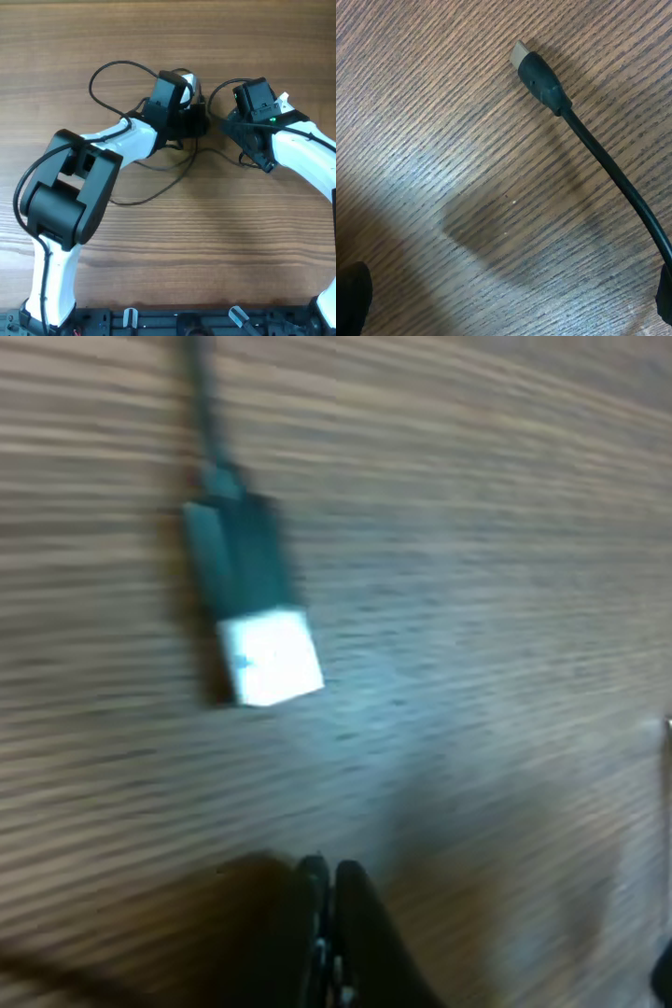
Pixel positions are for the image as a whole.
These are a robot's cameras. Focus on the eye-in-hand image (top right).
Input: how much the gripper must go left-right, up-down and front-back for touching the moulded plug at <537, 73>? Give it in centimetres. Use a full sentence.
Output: In the tool frame, the moulded plug at <537, 73> is offset from the fingertips by 0.5 centimeters to the right, 5.9 centimeters up and 2.6 centimeters forward.
